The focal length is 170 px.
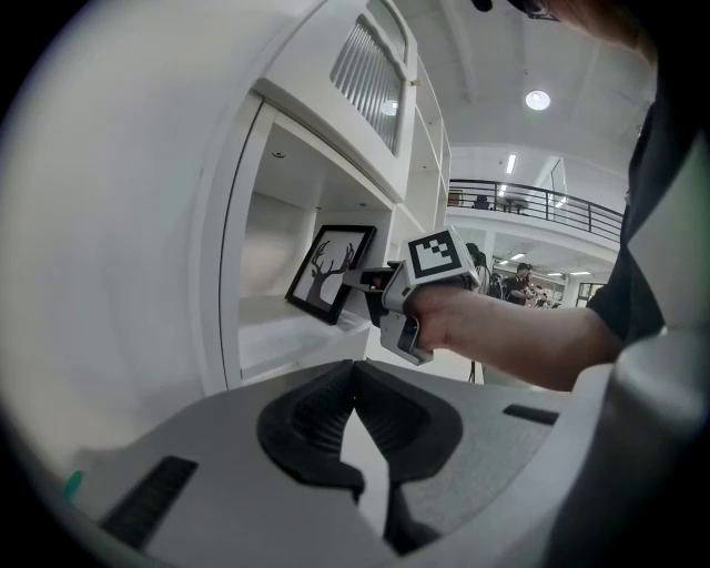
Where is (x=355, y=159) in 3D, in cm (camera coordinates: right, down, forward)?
(0.1, -15.8, 19.0)

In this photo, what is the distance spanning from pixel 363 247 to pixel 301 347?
0.210 metres

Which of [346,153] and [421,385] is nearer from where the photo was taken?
[421,385]

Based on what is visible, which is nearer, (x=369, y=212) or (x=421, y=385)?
(x=421, y=385)

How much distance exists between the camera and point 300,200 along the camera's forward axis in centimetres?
33.9

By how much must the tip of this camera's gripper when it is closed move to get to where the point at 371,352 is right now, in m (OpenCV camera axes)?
(0.062, 0.252, 0.569)

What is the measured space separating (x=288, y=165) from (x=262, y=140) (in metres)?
0.092

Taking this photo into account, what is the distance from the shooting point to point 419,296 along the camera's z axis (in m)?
0.181

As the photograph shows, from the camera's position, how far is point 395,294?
193 mm

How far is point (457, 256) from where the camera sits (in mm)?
164

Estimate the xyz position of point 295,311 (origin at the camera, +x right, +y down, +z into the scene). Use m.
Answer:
(-0.118, 0.061, 0.322)

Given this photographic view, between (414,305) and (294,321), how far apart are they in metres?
0.199

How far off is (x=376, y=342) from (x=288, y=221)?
651mm

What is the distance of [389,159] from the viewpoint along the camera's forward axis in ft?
0.781

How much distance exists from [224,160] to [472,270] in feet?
0.820

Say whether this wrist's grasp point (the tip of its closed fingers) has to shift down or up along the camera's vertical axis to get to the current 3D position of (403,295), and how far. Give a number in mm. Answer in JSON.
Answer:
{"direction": "up", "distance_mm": 36}

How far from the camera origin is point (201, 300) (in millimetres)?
98

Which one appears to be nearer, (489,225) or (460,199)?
(489,225)

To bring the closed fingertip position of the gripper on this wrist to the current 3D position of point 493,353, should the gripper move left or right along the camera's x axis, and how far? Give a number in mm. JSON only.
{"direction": "right", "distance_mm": 137}

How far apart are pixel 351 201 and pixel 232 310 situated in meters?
0.275

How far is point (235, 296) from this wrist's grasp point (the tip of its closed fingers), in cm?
11.3

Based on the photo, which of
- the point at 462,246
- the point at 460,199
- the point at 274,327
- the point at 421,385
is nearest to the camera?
the point at 421,385

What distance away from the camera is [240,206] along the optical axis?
10.8cm

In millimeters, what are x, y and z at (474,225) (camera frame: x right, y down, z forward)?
(3181, -1463, 3790)

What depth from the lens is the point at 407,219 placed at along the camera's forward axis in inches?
16.11

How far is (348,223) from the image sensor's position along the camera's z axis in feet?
1.200

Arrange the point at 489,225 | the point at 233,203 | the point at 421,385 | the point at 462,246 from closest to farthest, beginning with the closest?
1. the point at 421,385
2. the point at 233,203
3. the point at 462,246
4. the point at 489,225
